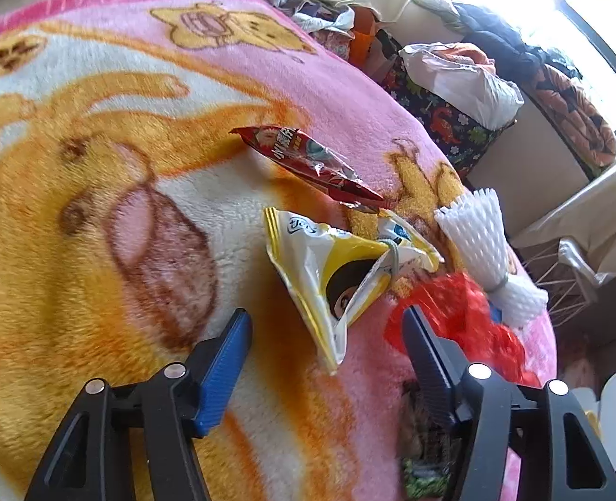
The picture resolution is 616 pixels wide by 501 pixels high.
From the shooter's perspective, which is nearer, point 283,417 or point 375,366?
point 283,417

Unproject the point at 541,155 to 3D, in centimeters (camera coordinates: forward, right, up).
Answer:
(96.2, 106.3, 43.1)

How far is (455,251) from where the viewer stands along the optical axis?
8.68 inches

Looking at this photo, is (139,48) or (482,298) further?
(139,48)

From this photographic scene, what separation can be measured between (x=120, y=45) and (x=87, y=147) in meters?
0.15

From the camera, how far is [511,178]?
1120 mm

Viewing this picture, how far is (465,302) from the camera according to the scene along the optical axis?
13.5cm

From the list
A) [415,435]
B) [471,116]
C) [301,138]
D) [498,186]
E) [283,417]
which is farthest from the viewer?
[498,186]

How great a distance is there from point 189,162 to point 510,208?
1494 mm

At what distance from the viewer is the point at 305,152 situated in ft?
0.53

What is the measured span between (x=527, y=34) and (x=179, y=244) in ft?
5.74

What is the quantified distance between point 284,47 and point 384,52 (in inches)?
49.31

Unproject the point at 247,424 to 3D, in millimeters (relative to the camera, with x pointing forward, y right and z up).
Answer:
(95, -24, -66)

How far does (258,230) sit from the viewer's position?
5.71 inches

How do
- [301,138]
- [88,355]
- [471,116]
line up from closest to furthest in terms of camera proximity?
1. [88,355]
2. [301,138]
3. [471,116]

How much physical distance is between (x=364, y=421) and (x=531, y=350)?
230mm

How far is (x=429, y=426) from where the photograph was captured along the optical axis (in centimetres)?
12.9

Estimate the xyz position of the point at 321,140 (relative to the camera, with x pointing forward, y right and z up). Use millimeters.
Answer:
(218, 10, 86)

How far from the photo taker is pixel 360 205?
167 millimetres

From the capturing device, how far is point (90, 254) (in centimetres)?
9.8

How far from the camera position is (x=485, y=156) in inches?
46.16

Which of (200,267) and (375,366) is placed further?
(375,366)

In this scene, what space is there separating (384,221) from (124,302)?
5.64 inches
